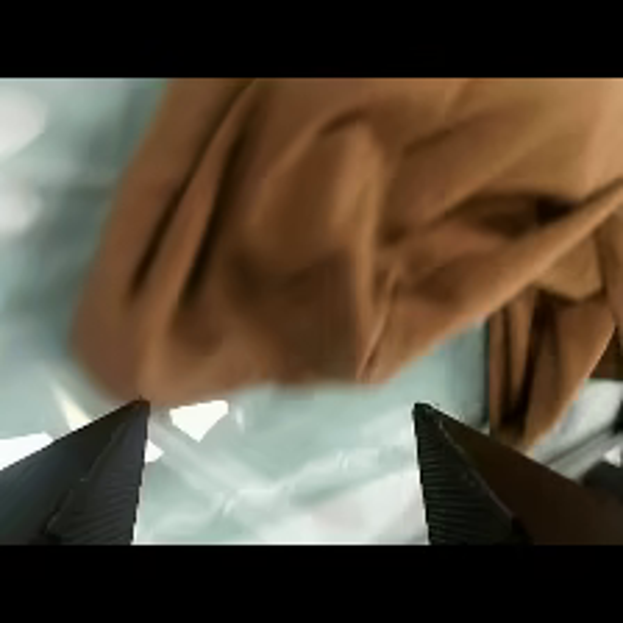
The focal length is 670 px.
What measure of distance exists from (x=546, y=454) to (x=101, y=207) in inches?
16.94

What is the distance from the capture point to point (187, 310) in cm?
21.4

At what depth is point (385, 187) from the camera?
0.844 ft

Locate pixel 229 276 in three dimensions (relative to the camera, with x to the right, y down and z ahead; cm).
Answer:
(-2.0, -1.5, 22.1)

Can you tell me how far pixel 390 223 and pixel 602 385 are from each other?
37.4 centimetres

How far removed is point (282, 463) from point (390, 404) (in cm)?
7.4

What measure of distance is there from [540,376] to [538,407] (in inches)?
0.69

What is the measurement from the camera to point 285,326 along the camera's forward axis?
0.241 metres

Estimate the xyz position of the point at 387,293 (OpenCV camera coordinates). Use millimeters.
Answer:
(40, -12, 276)

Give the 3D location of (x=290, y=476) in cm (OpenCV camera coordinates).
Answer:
(0.0, 6.6, 28.3)

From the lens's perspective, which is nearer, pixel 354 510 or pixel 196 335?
pixel 196 335

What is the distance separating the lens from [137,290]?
0.198 meters

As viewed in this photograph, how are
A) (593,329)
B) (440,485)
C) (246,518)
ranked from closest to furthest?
(440,485) → (246,518) → (593,329)

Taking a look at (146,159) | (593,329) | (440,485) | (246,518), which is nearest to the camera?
(440,485)

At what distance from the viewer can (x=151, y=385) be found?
0.691ft

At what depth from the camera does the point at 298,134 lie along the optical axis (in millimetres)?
217

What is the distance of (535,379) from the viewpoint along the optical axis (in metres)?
0.384

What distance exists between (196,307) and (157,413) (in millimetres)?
37

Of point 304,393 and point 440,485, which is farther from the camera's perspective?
point 304,393

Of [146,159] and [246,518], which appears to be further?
[246,518]

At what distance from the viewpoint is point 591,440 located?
583 mm

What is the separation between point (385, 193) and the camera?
258 mm

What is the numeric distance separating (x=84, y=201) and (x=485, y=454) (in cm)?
12.9
